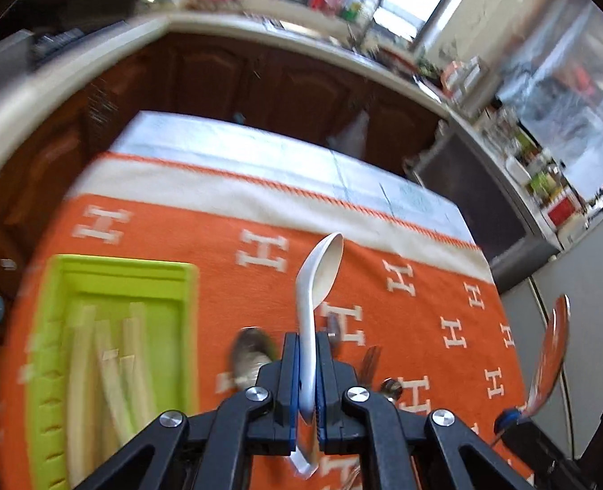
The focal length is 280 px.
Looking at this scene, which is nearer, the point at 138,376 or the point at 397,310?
the point at 138,376

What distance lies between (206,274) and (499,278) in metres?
0.822

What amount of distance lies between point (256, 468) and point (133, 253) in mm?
215

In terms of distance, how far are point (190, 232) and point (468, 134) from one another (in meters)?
0.993

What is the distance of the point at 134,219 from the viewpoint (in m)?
0.246

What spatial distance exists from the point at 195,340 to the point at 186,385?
6.2 centimetres

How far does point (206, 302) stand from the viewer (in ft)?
0.742

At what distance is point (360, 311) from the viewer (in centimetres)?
28.0

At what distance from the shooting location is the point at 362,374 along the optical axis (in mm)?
231

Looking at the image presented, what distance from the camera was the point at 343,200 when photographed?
0.384m

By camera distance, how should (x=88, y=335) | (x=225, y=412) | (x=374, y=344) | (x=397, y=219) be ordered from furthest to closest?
(x=397, y=219) → (x=374, y=344) → (x=88, y=335) → (x=225, y=412)

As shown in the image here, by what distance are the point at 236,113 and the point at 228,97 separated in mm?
72

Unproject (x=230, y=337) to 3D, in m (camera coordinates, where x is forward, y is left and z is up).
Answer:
(0.215, 0.059, -0.076)

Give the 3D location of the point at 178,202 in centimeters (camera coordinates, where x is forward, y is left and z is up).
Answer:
(27.9, 13.4, 4.9)

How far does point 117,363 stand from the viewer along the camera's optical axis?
0.162 metres

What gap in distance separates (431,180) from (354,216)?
0.814 m

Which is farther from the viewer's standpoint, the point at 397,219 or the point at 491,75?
the point at 491,75

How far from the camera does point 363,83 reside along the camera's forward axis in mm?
835

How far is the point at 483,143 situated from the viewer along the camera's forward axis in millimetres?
821

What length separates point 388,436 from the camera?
5.0cm

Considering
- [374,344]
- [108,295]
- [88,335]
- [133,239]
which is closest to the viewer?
[88,335]

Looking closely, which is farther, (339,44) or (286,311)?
(339,44)

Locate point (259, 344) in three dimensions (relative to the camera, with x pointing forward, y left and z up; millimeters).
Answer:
(210, 34, -80)
